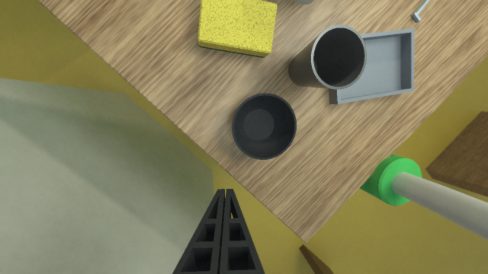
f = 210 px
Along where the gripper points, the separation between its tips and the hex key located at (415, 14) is 272 mm.
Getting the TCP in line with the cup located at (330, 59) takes 141 mm right and 65 mm up.
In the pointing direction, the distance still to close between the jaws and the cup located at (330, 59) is 194 mm.
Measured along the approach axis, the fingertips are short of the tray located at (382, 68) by 240 mm.
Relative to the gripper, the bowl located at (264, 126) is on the right.
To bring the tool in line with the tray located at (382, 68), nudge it right.
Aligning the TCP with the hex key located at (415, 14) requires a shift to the right.
